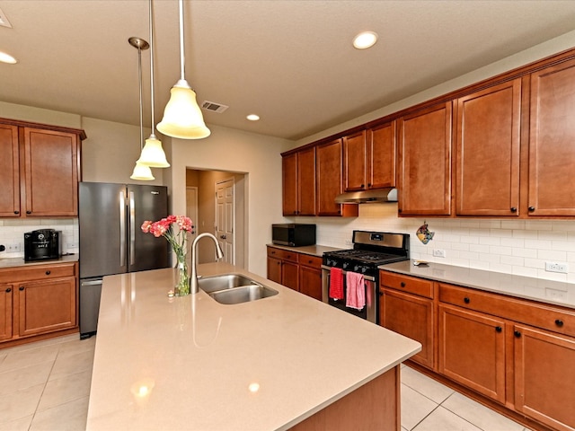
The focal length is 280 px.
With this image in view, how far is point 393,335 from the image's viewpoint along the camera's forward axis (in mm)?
1279

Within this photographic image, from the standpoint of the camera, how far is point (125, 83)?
270 cm

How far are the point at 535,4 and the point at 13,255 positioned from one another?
5320 mm

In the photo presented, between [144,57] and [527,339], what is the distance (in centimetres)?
345

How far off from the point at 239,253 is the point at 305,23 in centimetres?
357

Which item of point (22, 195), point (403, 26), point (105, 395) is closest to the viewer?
point (105, 395)

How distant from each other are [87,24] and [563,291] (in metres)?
3.65

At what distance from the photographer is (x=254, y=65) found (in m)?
2.37

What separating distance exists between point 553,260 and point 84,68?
13.6ft

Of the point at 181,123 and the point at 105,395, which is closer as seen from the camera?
the point at 105,395

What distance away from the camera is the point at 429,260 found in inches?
114

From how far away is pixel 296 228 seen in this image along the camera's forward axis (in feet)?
13.7

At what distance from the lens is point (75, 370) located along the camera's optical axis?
2.54m

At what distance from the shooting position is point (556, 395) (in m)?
1.67

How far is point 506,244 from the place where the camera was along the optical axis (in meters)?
2.35

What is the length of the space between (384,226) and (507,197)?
1.41 metres

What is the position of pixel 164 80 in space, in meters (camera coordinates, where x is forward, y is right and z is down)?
(2.62, -1.16, -1.28)

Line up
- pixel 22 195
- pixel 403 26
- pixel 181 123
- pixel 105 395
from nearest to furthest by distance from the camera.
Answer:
pixel 105 395, pixel 181 123, pixel 403 26, pixel 22 195

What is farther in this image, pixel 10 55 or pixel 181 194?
pixel 181 194

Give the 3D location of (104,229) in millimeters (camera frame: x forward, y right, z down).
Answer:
(3234, -2139, 163)

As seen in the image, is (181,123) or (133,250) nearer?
(181,123)

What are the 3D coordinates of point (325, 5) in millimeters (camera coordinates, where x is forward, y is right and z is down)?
(1699, 235, -1290)

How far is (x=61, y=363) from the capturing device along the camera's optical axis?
8.71 ft
